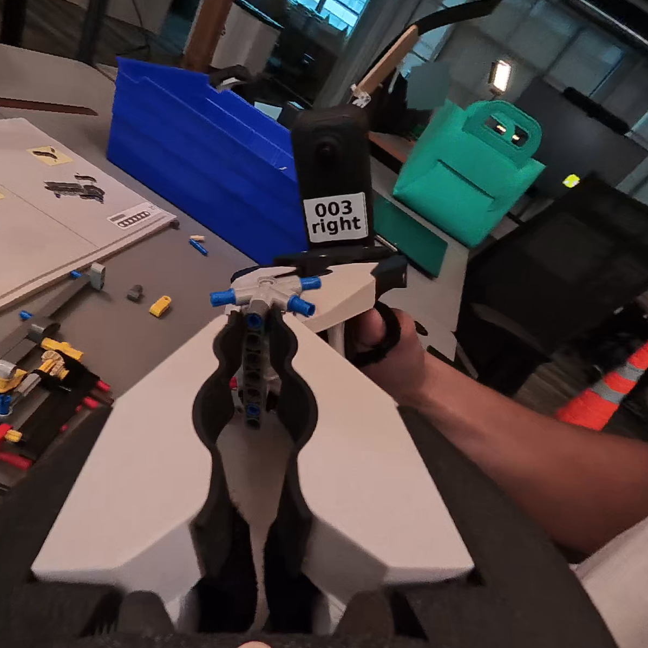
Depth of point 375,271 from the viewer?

Roughly 21 cm from the viewpoint.

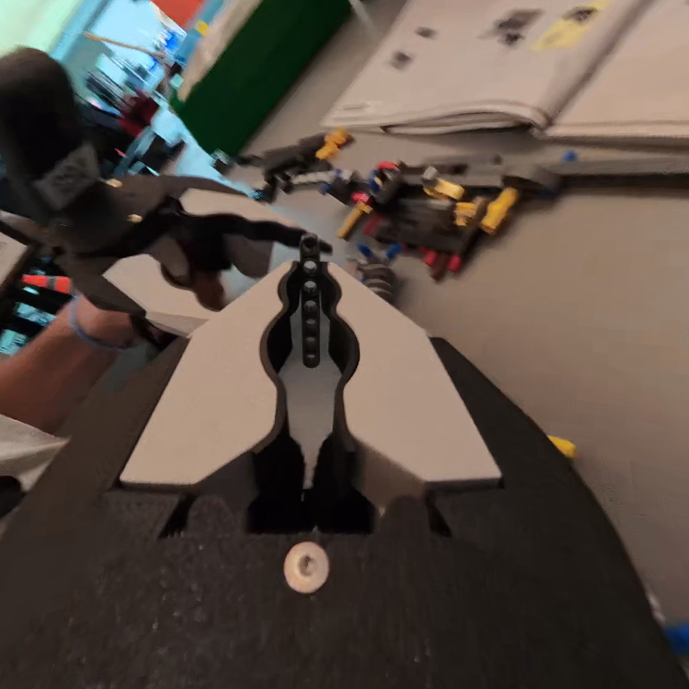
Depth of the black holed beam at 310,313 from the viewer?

Roughly 15 cm from the viewpoint.

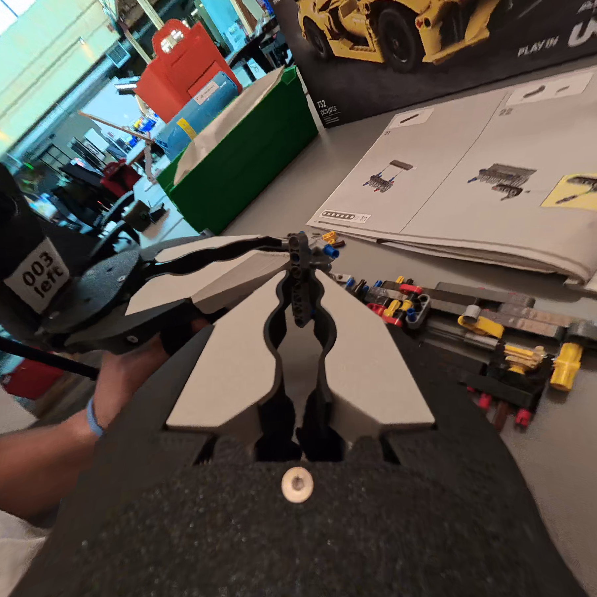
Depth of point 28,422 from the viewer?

Roughly 180 cm from the viewpoint.

